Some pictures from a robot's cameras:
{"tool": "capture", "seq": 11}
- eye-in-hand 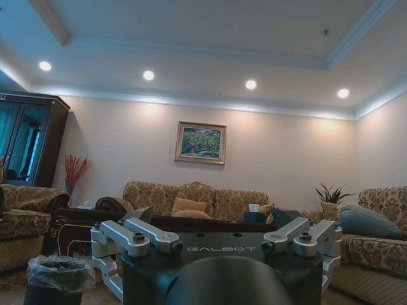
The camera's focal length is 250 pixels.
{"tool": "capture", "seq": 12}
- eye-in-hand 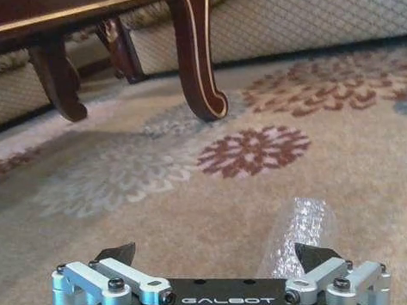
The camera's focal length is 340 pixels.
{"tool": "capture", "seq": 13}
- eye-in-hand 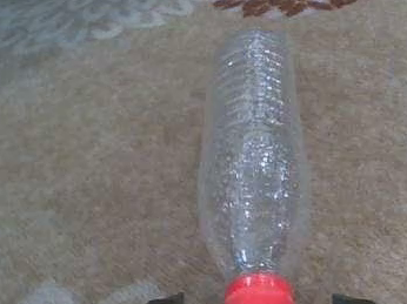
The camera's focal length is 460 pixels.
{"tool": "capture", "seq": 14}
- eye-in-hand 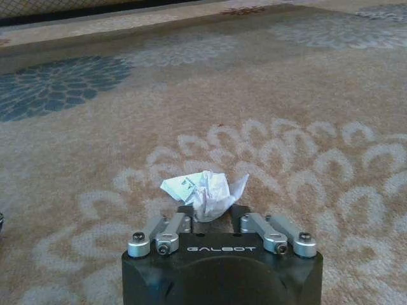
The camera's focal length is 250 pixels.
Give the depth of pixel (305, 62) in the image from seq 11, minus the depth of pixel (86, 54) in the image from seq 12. 0.68m.
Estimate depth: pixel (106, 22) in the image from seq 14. 1.17m.
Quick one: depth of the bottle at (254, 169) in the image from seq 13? 0.22m.
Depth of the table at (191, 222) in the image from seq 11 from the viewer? 1.60m.
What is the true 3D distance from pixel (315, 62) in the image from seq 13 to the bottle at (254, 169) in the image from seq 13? 0.23m.
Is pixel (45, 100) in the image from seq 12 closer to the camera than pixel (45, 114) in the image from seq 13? No.
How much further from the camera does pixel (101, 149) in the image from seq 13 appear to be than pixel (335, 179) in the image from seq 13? 0.08m.
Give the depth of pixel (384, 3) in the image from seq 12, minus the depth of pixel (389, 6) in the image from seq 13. 0.48m.
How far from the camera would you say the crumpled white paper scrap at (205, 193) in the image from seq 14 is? 0.23m.
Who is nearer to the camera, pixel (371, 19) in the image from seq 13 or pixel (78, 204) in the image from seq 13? Pixel (78, 204) in the image from seq 13.
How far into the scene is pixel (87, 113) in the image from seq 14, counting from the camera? 0.42m.
